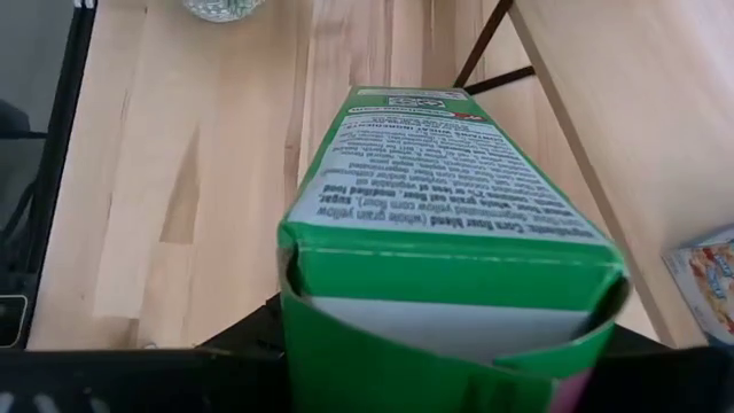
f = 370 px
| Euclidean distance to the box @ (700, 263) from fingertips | 17.9 centimeters |
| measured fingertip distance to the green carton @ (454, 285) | 6.0 centimeters |
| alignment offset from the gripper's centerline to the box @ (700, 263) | right by 15.8 centimeters; down by 3.9 centimeters |
